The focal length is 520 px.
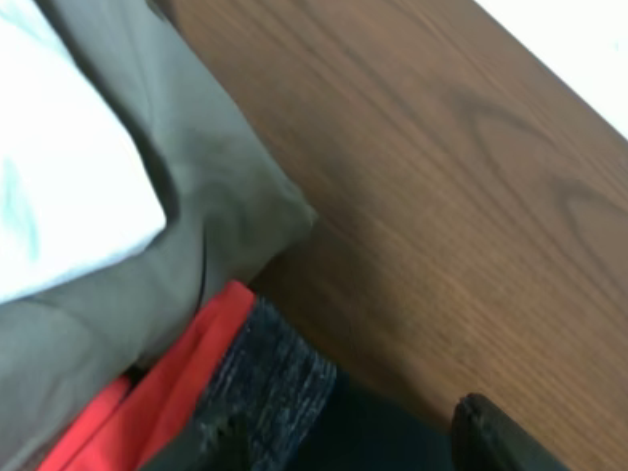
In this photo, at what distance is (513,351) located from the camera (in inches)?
10.53

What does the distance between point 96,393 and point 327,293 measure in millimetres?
106

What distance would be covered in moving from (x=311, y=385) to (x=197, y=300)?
0.191 ft

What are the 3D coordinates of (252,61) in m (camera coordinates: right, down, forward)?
(-0.031, -0.089, 0.271)

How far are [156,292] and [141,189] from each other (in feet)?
0.12

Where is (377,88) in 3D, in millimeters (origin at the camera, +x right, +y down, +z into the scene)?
(37, -85, 299)

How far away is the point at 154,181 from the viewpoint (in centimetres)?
17.8

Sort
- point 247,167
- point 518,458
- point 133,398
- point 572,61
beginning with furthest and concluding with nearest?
point 572,61 > point 247,167 > point 133,398 > point 518,458

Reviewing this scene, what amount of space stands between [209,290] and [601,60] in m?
0.33

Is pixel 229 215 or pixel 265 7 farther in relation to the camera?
pixel 265 7

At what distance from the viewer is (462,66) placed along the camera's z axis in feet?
1.10

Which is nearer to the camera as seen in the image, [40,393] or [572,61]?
[40,393]

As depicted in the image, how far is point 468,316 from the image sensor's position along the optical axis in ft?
0.87

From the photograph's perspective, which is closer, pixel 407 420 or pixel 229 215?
pixel 229 215

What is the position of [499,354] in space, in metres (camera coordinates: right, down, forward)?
(0.096, 0.062, 0.263)

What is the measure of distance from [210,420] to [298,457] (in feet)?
0.44

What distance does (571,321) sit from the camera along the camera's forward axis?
0.956 ft

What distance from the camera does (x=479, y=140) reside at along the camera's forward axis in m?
0.32

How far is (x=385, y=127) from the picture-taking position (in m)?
0.29

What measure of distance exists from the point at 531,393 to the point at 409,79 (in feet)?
0.63

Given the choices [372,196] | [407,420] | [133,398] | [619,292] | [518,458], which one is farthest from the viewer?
[619,292]

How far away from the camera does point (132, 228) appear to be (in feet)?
0.49

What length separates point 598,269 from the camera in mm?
317
